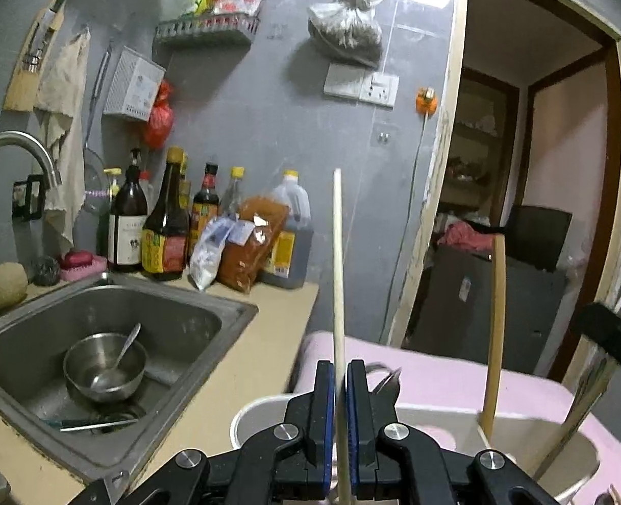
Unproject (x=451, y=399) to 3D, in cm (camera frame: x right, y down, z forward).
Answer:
(17.7, 18.2, 33.4)

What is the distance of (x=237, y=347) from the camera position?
0.396 metres

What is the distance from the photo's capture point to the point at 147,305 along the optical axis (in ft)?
1.735

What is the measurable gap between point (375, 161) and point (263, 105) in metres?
0.307

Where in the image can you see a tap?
(5, 137)

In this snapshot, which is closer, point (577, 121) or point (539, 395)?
point (539, 395)

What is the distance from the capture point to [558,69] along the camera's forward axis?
45.90 inches

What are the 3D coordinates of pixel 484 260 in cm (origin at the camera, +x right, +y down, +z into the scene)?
(67.9, 1.6, 109.5)

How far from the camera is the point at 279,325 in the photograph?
19.28 inches

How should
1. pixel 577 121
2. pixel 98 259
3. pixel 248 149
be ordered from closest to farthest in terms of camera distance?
pixel 98 259 → pixel 248 149 → pixel 577 121

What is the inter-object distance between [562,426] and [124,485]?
0.945ft

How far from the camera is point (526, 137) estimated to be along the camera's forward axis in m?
1.587

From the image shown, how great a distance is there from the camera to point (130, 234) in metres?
0.573

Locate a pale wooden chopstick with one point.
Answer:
(338, 272)

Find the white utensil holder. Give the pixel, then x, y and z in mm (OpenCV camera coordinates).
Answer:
(253,415), at (-26, 69, 120)

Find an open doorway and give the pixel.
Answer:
(539, 201)

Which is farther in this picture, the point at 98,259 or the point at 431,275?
the point at 431,275

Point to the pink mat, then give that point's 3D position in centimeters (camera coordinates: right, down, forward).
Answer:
[447, 369], at (20.1, 17.0, 40.6)

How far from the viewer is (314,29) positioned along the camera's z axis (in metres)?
0.594

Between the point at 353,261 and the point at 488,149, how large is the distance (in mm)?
1731

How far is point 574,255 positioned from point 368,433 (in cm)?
143.6

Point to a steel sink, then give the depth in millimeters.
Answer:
(212, 313), 500 millimeters

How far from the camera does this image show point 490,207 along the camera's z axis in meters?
1.861
